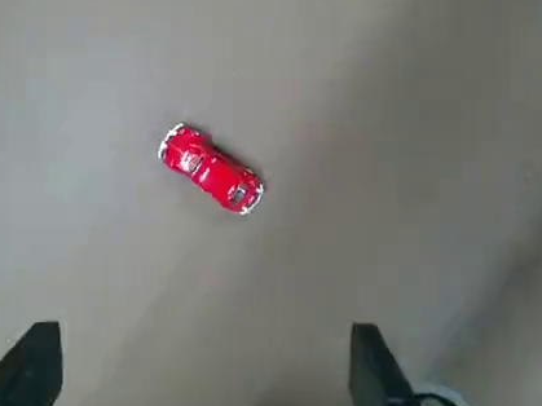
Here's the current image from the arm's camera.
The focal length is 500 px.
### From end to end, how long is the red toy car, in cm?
11.9

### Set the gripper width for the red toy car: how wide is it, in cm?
4.3

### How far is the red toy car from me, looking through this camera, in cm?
51.2

